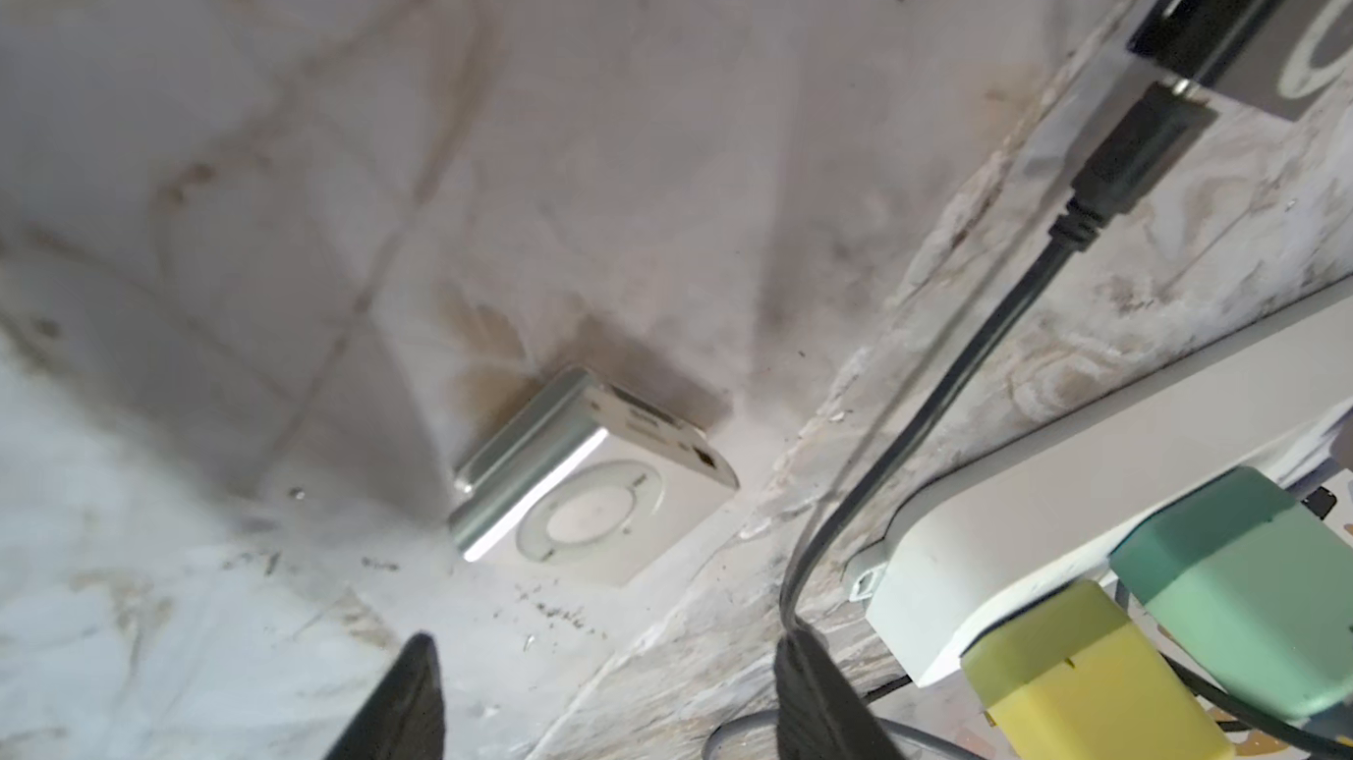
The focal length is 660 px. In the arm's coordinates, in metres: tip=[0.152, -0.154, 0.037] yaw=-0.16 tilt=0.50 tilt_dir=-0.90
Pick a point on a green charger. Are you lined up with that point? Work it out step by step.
Green charger: pixel (1290, 620)
Spot straight below the gripper: (571, 563)
Error right in the image ≈ 0.167 m
Error up in the image ≈ -0.067 m
Image right, in the arm's axes = (cos(yaw), sin(yaw)) = (cos(-0.16), sin(-0.16)) = (0.987, -0.159)
Image up, in the arm's axes = (-sin(yaw), cos(yaw)) = (0.159, 0.987)
Move = error right · image right + error up · image up = 0.167 · (0.987, -0.159) + (-0.067) · (0.159, 0.987) = (0.154, -0.093) m
Goal = tip + move = (0.152, -0.154) + (0.154, -0.093) = (0.306, -0.247) m
Length of the move = √(0.154² + (-0.093)²) = 0.180 m
Lined up (within 0.02 m)? 0.180 ≥ 0.02, so no
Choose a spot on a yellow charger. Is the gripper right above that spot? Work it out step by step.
Yellow charger: pixel (1120, 742)
Spot straight below the gripper: (571, 563)
Error right in the image ≈ 0.128 m
Error up in the image ≈ -0.098 m
Image right, in the arm's axes = (cos(yaw), sin(yaw)) = (cos(-0.16), sin(-0.16)) = (0.987, -0.159)
Image up, in the arm's axes = (-sin(yaw), cos(yaw)) = (0.159, 0.987)
Move = error right · image right + error up · image up = 0.128 · (0.987, -0.159) + (-0.098) · (0.159, 0.987) = (0.111, -0.117) m
Goal = tip + move = (0.152, -0.154) + (0.111, -0.117) = (0.263, -0.271) m
Length of the move = √(0.111² + (-0.117)²) = 0.161 m
Lined up (within 0.02 m)? 0.161 ≥ 0.02, so no
